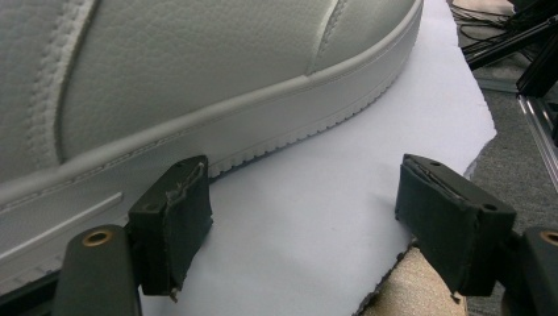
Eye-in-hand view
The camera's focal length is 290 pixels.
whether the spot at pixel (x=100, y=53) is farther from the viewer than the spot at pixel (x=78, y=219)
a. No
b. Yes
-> a.
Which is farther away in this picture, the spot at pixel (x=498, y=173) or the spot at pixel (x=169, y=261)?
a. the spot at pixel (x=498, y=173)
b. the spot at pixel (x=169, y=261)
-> a.
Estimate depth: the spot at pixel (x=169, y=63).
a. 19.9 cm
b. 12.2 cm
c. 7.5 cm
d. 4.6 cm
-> c.
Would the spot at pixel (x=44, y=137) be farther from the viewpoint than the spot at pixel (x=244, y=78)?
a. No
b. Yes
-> a.
